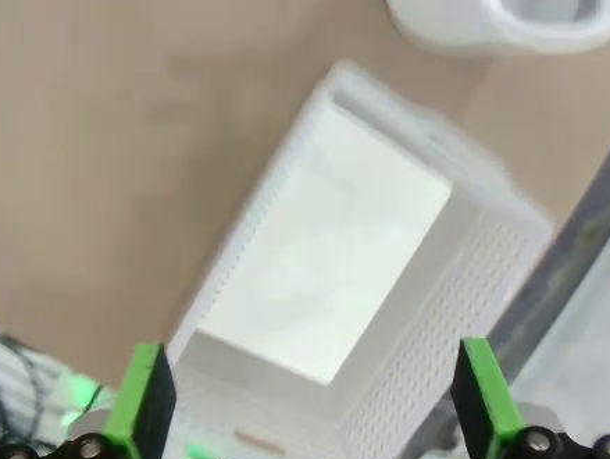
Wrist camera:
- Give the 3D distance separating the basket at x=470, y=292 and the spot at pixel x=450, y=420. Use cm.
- 136.9 cm
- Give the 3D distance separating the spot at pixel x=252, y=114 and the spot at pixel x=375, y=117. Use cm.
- 9.4 cm
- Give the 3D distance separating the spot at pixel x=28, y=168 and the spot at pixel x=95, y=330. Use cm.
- 14.2 cm
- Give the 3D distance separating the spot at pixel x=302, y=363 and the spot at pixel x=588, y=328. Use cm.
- 136.1 cm
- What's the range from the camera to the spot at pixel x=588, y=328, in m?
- 1.429 m
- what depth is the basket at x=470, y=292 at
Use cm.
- 41.1 cm
